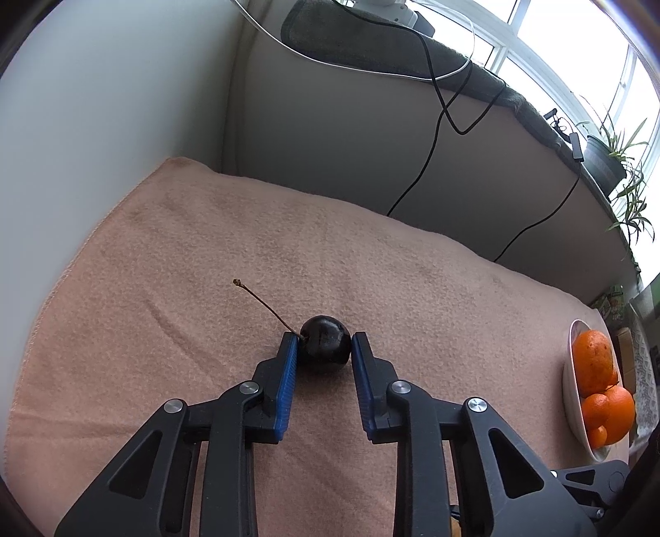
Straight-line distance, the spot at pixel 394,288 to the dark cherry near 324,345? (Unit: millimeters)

Approximately 77 millimeters

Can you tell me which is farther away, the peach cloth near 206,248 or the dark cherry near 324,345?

The peach cloth

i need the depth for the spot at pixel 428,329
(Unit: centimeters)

Approximately 15.4 centimeters

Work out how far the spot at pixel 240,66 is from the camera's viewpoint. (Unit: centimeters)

Approximately 22.5 centimeters

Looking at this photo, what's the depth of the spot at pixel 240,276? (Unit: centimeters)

Approximately 14.0 centimeters

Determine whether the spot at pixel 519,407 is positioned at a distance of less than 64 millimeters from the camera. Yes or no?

No

